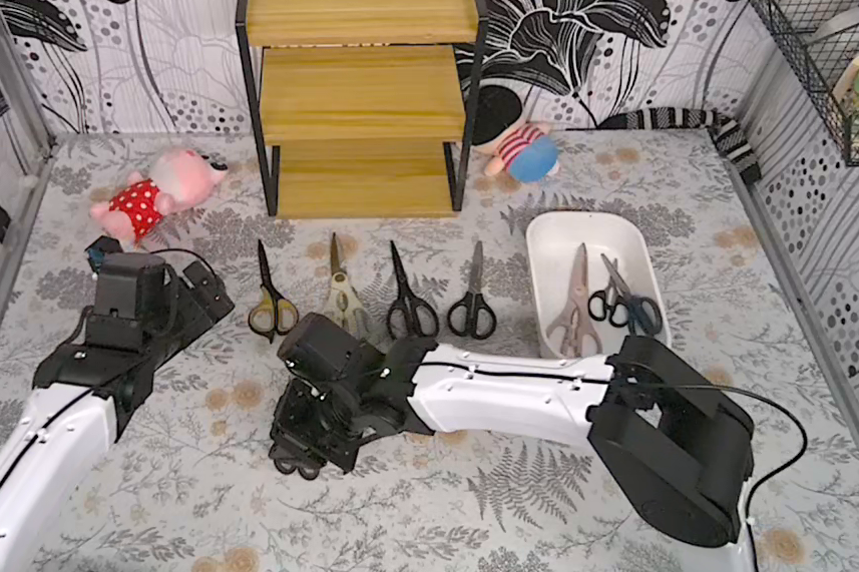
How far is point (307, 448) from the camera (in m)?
0.773
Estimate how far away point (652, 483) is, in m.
0.488
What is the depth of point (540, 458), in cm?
88.8
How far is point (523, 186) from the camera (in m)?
1.160
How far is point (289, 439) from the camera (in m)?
0.770
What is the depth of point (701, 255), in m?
1.082
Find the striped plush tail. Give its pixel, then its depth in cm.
(726, 129), 123.4 cm
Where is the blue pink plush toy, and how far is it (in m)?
(528, 154), 1.138 m
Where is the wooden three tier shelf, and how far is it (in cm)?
(360, 56), 113.4 cm
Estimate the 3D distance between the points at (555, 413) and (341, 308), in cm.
51.7
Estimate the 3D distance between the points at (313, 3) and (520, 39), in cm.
37.6
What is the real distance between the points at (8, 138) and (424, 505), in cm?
85.1
